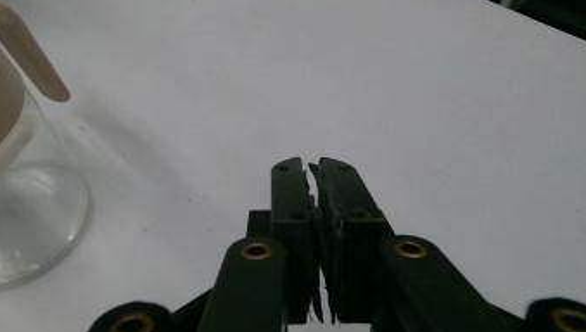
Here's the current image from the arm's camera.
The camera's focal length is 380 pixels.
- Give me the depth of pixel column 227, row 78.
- about 26.3 centimetres
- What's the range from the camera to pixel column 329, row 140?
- about 23.8 centimetres
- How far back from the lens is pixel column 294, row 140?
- about 23.5 centimetres
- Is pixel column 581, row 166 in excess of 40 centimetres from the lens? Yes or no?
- no
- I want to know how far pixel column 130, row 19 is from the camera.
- about 29.4 centimetres
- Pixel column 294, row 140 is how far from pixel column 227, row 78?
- about 7.2 centimetres
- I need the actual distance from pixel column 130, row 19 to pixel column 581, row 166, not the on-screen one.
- about 33.7 centimetres
